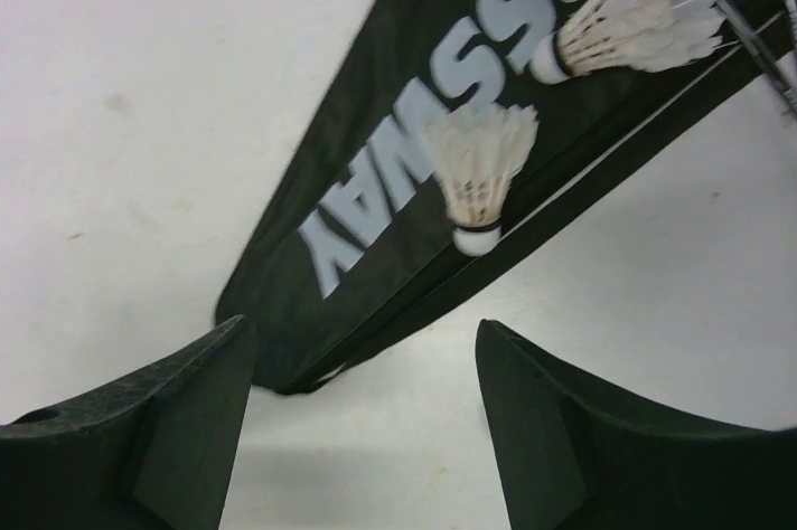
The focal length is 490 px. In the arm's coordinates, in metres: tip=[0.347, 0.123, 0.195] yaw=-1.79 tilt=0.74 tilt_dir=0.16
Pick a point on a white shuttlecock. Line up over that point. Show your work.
White shuttlecock: at (648, 36)
Going straight down, the gripper lands at: (456, 244)
Error right in the image: about 0.091 m
Error up in the image: about 0.107 m
Image right, in the arm's axes = (cos(yaw), sin(yaw)) = (cos(-1.79), sin(-1.79)) = (-0.217, -0.976)
Image up, in the arm's axes = (-sin(yaw), cos(yaw)) = (0.976, -0.217)
Move = error right * image right + error up * image up = 0.091 * (-0.217, -0.976) + 0.107 * (0.976, -0.217) = (0.085, -0.112) m
New position = tip + move = (0.347, 0.123) + (0.085, -0.112) = (0.432, 0.011) m
Distance to move = sqrt(0.085^2 + (-0.112)^2) = 0.141 m
Lined up before the move (within 0.02 m)? 0.141 >= 0.02, so no
